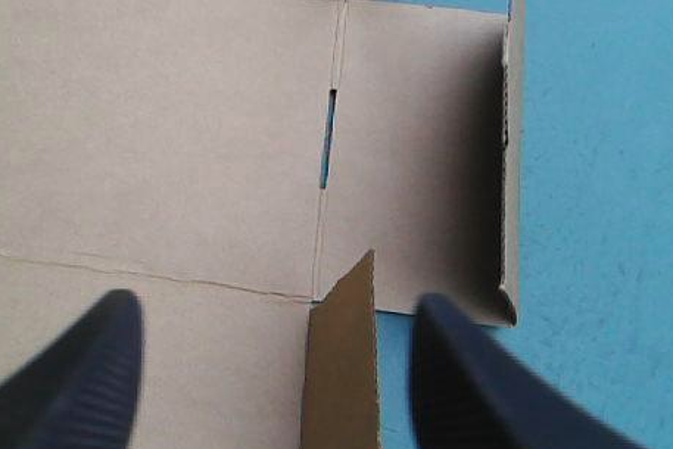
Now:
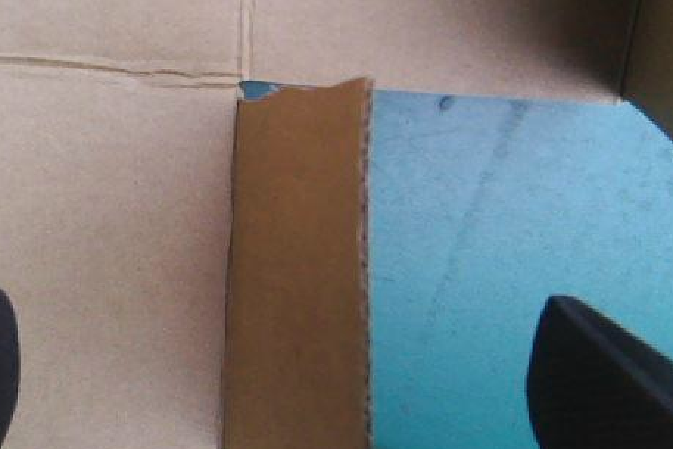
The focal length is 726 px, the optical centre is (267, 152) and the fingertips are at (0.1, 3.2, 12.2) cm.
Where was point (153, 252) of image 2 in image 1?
[262, 386]
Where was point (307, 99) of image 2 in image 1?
[344, 285]
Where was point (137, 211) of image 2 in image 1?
[255, 363]
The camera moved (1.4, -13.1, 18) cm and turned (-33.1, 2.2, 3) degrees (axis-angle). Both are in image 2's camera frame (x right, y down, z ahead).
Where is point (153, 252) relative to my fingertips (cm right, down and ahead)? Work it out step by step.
Same point in image 1: (262, 386)
Lens distortion: small
Without the rotation = (262, 386) rotated by (33.1, -2.2, -3) degrees = (234, -45)
Disparity in y = -45 - 252 = -297 px
Pixels from centre = -45 - 152 = -197 px
Depth = (focal length * move down - pixels from centre * move ahead) / disparity = (726 * (-13.1) - (-197) * 18) / (-297) = (-9510.6 - (-3546)) / (-297) = -5964.6 / (-297) = 20.1 cm
Right of the camera = (x - centre x) * depth / focal length = (153 - 267) * 20.1 / 726 = -3.2 cm
Down from the camera = (y - centre y) * depth / focal length = (252 - 152) * 20.1 / 726 = 2.8 cm
Offset = (right, down, depth) - fingertips = (-3.2, 2.8, 20.1) - (0.1, 3.2, 12.2) = (-3.3, -0.4, 7.9) cm
Is that point where the fingertips would close? no
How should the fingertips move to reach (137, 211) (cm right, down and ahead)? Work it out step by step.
Same point in image 1: (255, 363)
Lens distortion: small
Without the rotation = (255, 363) rotated by (33.1, -2.2, -3) degrees = (226, -67)
Disparity in y = -67 - 211 = -278 px
Pixels from centre = -67 - 152 = -219 px
Depth = (focal length * move down - pixels from centre * move ahead) / disparity = (726 * (-13.1) - (-219) * 18) / (-278) = (-9510.6 - (-3942)) / (-278) = -5568.6 / (-278) = 20.0 cm
Right of the camera = (x - centre x) * depth / focal length = (137 - 267) * 20.0 / 726 = -3.6 cm
Down from the camera = (y - centre y) * depth / focal length = (211 - 152) * 20.0 / 726 = 1.6 cm
Offset = (right, down, depth) - fingertips = (-3.6, 1.6, 20.0) - (0.1, 3.2, 12.2) = (-3.7, -1.6, 7.8) cm
Is that point where the fingertips would close? no
